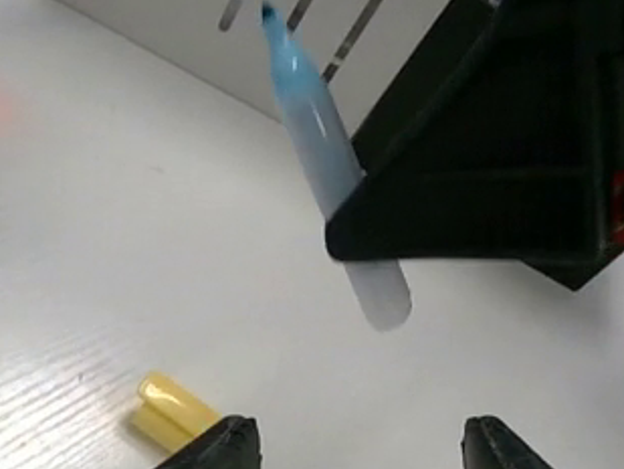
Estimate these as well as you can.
I'm trying to tell which is farther from the camera, the point at (346, 288) or the point at (47, 217).

That would be the point at (346, 288).

Where along the depth axis is the point at (200, 33), counting from the camera? Use inches.

It's roughly 18.2 inches from the lens.

How distant is the point at (287, 100) from the point at (130, 215)? Use inches.

Roughly 7.0 inches.

Please tell me the depth of the point at (130, 215) as seen from the camera. Use inches.

I'd say 15.2 inches.

Find the depth of the point at (287, 100). Use inches.

It's about 9.1 inches away.

What's the distance to the point at (194, 138) from the camera position? Use inches.

Maybe 17.5 inches.

How much distance separates the camera from the point at (558, 387)? Use inches.

About 18.1 inches.

